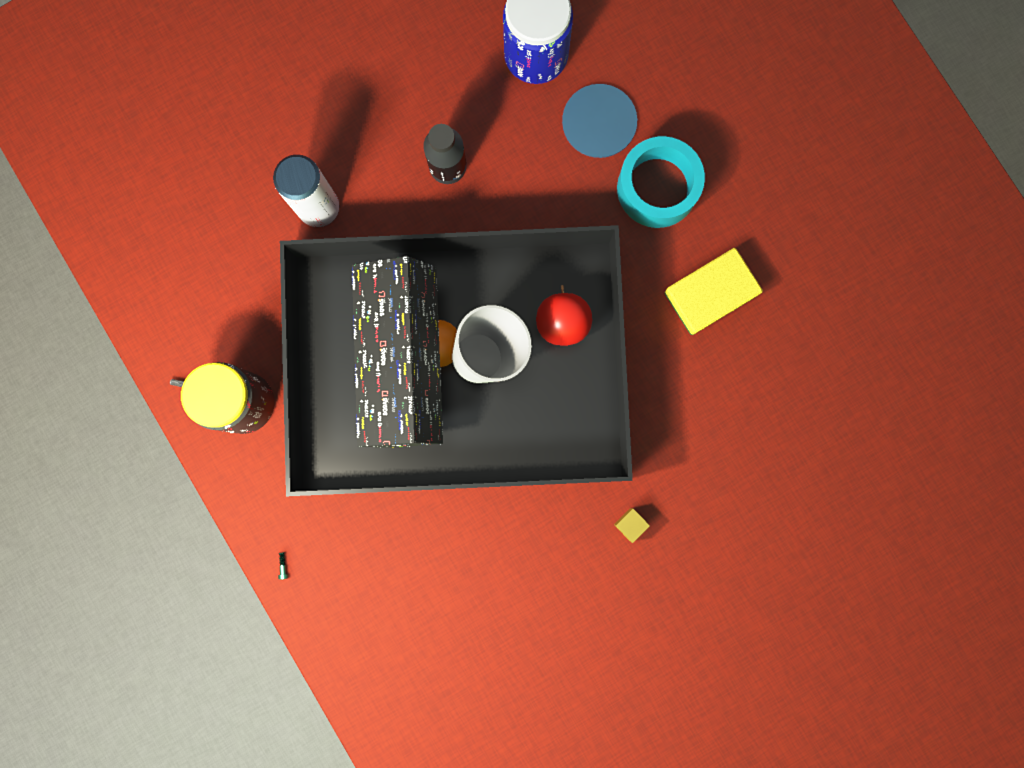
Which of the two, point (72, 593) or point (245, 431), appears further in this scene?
point (72, 593)

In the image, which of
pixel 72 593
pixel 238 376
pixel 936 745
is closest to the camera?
pixel 238 376

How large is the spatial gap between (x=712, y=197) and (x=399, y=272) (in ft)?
1.368

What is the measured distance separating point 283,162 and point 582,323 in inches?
15.30

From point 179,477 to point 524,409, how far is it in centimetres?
112.0

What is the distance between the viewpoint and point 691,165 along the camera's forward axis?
123.4 cm

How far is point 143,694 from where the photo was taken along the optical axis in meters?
2.071

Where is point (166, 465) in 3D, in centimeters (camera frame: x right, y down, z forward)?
(-71.6, 16.9, 211.2)

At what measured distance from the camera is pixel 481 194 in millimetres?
1281

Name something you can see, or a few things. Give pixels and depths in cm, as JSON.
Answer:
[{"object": "cup", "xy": [491, 345], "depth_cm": 122.1}]

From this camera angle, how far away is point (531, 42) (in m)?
1.174

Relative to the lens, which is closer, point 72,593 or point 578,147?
point 578,147

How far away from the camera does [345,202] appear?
1.281 m

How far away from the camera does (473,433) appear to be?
125.2 cm

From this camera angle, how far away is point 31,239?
215.6 centimetres

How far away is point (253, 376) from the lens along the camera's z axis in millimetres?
1195

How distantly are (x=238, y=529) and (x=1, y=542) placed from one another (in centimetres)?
112.6

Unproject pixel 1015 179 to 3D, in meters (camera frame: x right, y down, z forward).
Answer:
(1.066, -0.433, 2.156)
